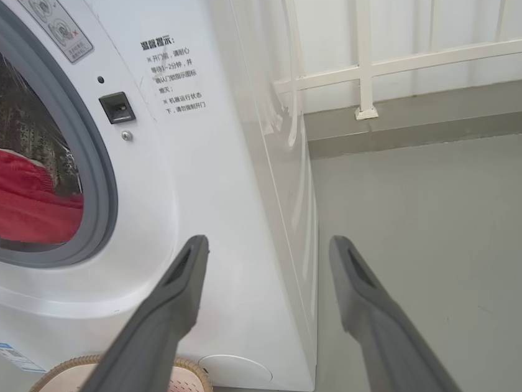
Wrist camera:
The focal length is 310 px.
Determine whether the white railing located at x=365, y=65 is positioned farther from the camera than the spot at x=519, y=273. (Y/N)
Answer: Y
For this photo, is the spot at x=89, y=238 or the spot at x=435, y=333 closer to the camera? Tell me briefly.
Answer: The spot at x=89, y=238, it seems.
Tell me the distance from the camera to the spot at x=252, y=339. Answer in a sentence.
Answer: It's about 36 cm away.
need distance the white railing located at x=365, y=65 to the spot at x=89, y=238
Answer in a sentence.
Answer: My estimate is 100 cm.
